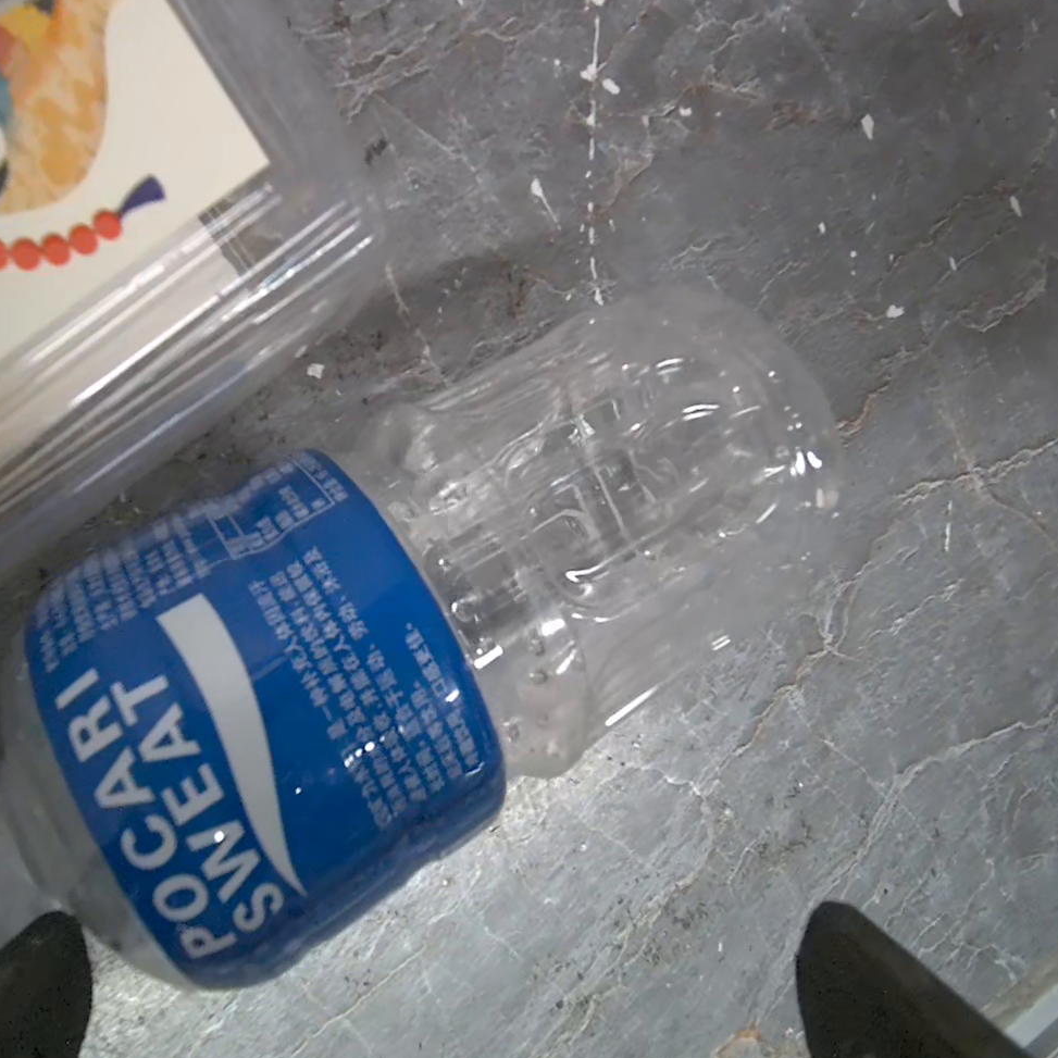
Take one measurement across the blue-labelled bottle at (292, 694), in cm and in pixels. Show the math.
Real size: about 5.6 cm
Edges: (169, 519), (415, 868)
Size in the image = sqrt((415 - 169)^2 + (868 - 519)^2) = 427 px
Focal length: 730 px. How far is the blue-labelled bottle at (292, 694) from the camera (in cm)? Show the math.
Depth = focal length * real size / size in the image = 730 * 5.6 / 427 = 9.6 cm
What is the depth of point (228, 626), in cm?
8.9
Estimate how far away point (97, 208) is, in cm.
8.4
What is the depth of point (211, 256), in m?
0.09
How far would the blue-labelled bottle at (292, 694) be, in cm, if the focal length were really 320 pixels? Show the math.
Depth = focal length * real size / size in the image = 320 * 5.6 / 427 = 4.2 cm
